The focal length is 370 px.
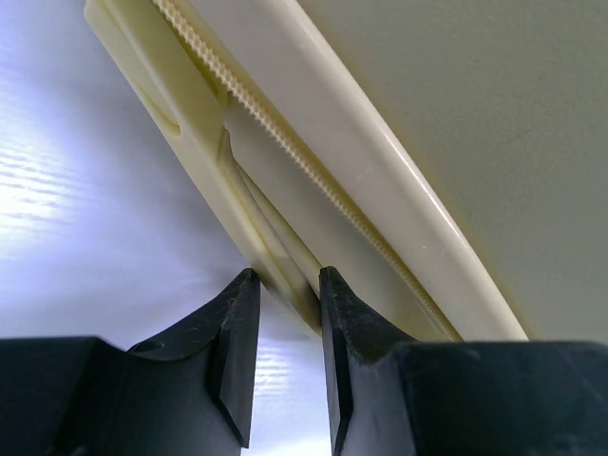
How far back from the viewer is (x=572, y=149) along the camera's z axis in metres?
0.115

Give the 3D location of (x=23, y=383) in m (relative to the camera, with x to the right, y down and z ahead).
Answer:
(-0.024, 0.013, 0.032)

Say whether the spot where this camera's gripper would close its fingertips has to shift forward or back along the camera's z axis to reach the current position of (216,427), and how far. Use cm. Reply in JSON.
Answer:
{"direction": "back", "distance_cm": 7.3}

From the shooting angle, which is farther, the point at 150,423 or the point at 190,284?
the point at 190,284

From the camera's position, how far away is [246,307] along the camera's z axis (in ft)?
0.369

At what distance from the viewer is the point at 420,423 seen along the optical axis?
0.110 feet

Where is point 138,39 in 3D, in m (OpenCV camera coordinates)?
(-0.047, -0.057, 0.109)

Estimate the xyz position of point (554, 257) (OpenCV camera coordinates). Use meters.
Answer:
(0.096, 0.009, 0.138)

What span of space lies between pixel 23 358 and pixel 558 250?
0.520 ft

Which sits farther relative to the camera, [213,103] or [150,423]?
[213,103]

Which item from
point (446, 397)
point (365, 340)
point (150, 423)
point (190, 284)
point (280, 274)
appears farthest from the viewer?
point (190, 284)

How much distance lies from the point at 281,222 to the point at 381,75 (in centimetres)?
6.6

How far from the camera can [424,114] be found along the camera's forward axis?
120 mm

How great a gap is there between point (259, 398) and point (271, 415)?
1.4cm

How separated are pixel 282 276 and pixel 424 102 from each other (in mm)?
79

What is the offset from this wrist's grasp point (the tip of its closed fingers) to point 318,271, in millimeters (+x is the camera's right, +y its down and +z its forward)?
(14, 0, 12)

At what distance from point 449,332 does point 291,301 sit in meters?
0.080

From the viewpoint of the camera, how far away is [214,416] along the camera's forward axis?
7.5cm

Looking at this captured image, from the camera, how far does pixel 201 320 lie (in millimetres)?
91

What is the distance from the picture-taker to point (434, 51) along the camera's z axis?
11.0 cm

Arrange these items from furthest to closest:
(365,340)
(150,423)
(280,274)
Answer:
(280,274)
(365,340)
(150,423)

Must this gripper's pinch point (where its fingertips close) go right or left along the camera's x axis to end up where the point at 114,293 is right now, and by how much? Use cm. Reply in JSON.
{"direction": "left", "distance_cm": 7.8}

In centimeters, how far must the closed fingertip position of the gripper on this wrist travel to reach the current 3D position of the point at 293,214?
2.4

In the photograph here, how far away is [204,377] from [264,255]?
7.3 cm

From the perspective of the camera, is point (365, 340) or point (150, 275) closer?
point (365, 340)

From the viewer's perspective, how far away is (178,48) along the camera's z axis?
0.115m

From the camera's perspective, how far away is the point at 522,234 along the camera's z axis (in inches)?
5.36
